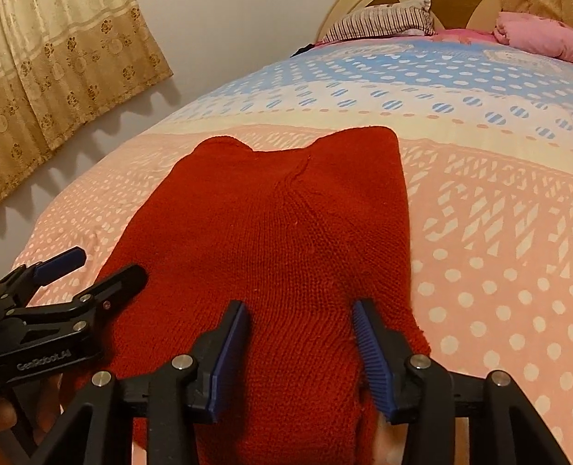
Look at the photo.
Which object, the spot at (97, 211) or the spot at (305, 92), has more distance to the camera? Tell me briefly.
Farther: the spot at (305, 92)
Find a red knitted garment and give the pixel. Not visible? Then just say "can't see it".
(277, 268)
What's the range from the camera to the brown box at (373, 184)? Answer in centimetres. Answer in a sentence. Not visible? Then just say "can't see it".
can't see it
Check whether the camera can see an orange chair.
No
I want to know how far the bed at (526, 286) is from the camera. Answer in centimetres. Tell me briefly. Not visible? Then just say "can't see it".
Maybe 11.8 centimeters.
